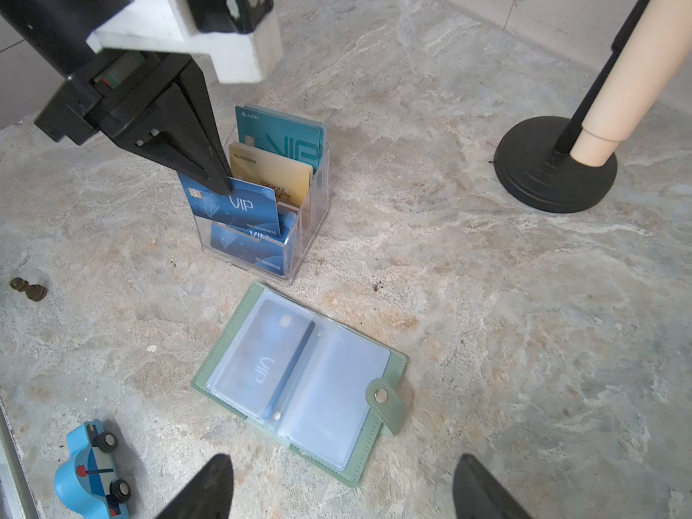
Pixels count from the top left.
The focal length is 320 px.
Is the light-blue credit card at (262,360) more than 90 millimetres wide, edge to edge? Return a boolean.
False
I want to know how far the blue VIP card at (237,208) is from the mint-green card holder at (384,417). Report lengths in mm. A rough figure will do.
199 millimetres
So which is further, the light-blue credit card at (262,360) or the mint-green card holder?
The light-blue credit card
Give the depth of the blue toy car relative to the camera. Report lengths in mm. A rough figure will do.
229 millimetres
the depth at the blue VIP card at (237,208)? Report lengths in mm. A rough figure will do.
272 millimetres
